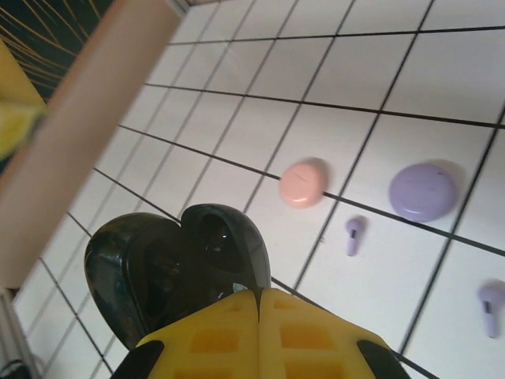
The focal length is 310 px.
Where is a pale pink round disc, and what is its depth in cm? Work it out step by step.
Position in the image: (302, 185)
Edges: (279, 185), (325, 185)
Apparent size = 325 - 279 = 46 px
True size ≈ 4.7 cm
Depth = focal length × true size / apparent size = 310 × 4.7 / 46 = 31.7 cm
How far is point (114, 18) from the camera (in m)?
0.631
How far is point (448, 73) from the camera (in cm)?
29.3
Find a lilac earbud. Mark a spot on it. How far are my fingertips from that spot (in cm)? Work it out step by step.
Where the fingertips would meet: at (259, 307), depth ≈ 9.3 cm
Lilac earbud: at (491, 292), depth ≈ 21.2 cm
Ahead = object depth - fingertip depth = 21.2 - 9.3 = 11.9 cm
Right of the fingertips ≈ 16.3 cm
Down from the fingertips ≈ 3.4 cm
Distance = √(ahead² + right² + down²) = √(11.9² + 16.3² + 3.4²) = 20.5 cm
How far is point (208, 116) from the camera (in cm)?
47.6
